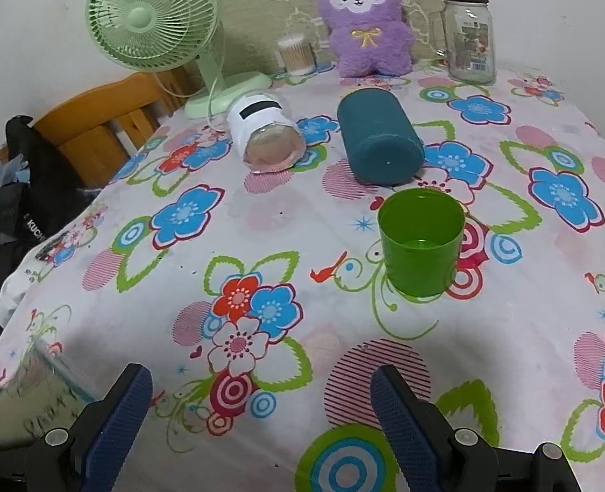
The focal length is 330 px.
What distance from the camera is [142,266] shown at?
285 millimetres

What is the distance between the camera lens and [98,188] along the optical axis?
922 mm

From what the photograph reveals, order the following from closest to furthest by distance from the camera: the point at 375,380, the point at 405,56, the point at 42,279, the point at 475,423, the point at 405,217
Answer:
the point at 375,380 → the point at 475,423 → the point at 405,217 → the point at 42,279 → the point at 405,56

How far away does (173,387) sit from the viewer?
189 millimetres

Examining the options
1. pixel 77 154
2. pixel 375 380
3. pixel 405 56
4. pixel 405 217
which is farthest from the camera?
pixel 77 154

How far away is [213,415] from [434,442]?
0.143 metres

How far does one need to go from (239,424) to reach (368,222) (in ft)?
0.559

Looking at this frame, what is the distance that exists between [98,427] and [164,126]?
0.601m

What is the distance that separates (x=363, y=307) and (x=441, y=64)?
49.5cm

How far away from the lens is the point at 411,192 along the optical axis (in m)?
0.199

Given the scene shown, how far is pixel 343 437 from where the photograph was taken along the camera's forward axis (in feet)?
0.488

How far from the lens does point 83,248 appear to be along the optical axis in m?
0.346

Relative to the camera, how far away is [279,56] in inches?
22.29

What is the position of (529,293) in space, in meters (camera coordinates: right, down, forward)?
(0.149, 0.025, 0.176)

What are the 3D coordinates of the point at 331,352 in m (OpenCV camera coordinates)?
(0.018, 0.061, 0.185)

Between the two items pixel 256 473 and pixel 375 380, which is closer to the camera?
pixel 375 380

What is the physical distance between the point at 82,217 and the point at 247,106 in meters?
0.294

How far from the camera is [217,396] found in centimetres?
18.0

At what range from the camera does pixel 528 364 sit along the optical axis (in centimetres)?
14.7

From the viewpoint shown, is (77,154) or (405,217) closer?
(405,217)

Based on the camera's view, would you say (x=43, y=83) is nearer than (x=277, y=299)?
No

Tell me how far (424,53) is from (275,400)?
59.9 cm

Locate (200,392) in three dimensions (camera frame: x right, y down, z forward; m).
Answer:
(-0.062, 0.091, 0.184)
